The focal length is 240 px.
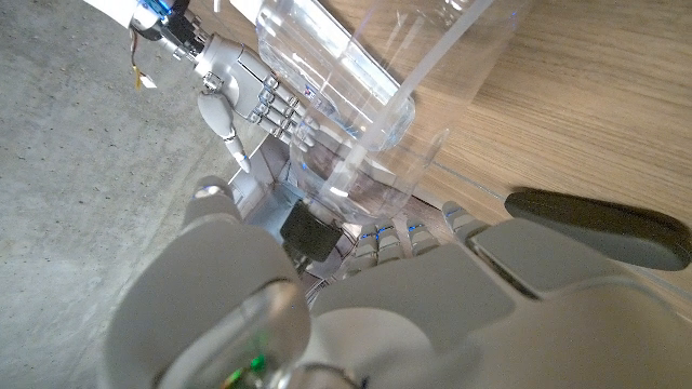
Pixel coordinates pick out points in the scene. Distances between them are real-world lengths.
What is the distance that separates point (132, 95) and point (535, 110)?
2.849 feet

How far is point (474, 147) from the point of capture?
31.1 cm

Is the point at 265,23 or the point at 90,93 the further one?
the point at 90,93

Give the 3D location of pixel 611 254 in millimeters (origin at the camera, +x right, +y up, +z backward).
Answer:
(280, -49, -251)

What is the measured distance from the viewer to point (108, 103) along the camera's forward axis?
61.6 centimetres

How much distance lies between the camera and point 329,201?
0.12m

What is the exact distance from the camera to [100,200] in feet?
2.31

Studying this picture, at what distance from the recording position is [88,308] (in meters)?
0.83

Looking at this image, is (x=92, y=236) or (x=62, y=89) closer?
(x=62, y=89)

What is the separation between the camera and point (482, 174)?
364 millimetres

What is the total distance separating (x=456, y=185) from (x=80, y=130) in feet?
2.96

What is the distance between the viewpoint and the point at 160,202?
2.753 feet

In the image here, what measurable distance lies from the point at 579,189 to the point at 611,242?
5.3 cm

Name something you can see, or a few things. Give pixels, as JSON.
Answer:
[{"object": "clear bottle", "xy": [357, 130]}, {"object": "black glasses case", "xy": [600, 222]}]

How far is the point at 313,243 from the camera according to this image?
0.12 meters

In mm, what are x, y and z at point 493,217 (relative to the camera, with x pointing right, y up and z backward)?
(329, -30, -523)

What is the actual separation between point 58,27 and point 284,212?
2.005ft

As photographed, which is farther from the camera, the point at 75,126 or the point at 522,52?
the point at 75,126
